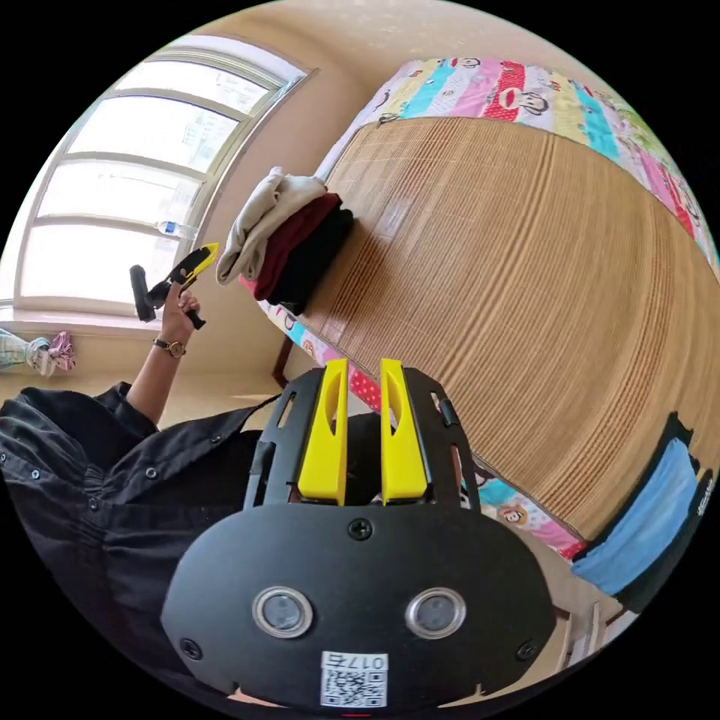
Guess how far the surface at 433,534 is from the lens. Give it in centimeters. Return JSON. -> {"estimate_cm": 4.2}
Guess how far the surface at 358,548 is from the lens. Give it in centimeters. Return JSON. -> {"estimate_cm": 4.0}
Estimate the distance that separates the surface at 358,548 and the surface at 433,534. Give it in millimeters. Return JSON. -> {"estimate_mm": 19}
